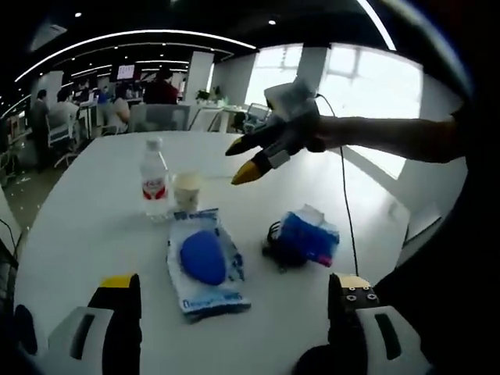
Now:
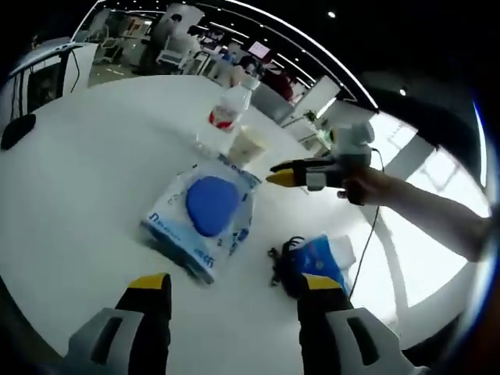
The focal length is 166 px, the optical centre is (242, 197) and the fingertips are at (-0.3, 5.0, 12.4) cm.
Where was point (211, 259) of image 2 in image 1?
[237, 293]
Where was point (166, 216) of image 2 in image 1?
[191, 295]
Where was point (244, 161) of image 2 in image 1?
[195, 204]
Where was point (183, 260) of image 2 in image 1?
[224, 310]
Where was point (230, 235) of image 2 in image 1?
[231, 267]
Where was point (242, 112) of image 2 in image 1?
[166, 173]
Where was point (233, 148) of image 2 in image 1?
[179, 201]
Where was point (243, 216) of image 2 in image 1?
[227, 246]
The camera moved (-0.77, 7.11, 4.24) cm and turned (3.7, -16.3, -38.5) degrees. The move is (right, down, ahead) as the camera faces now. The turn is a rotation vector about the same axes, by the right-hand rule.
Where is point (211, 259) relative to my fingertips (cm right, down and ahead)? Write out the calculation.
In image 1: (237, 293)
Lens distortion: too large to triangulate
Depth by eye ≈ 17.8 cm
Right of the camera ≈ -3.5 cm
Down from the camera ≈ 7.0 cm
Offset = (right, down, depth) − fingertips = (-3.5, 7.0, 17.8) − (-0.3, 5.0, 12.4) = (-3.2, 2.0, 5.4) cm
Would the fingertips close on that exact spot? no
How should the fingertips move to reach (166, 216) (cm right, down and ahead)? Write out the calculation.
In image 1: (191, 295)
Lens distortion: too large to triangulate
Depth by eye ≈ 17.3 cm
Right of the camera ≈ -8.5 cm
Down from the camera ≈ 2.2 cm
Offset = (right, down, depth) − fingertips = (-8.5, 2.2, 17.3) − (-0.3, 5.0, 12.4) = (-8.2, -2.8, 4.9) cm
Would the fingertips close on that exact spot? no
